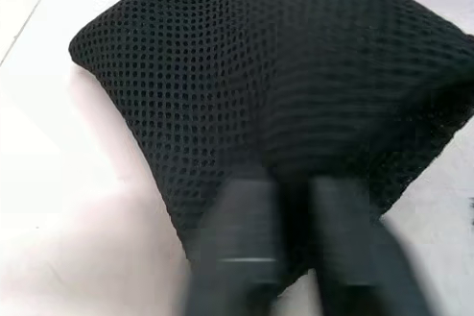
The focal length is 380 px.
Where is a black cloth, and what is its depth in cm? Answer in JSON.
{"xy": [272, 57], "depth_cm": 10.6}
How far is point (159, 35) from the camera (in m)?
0.14
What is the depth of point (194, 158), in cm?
11.1
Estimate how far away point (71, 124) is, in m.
0.15
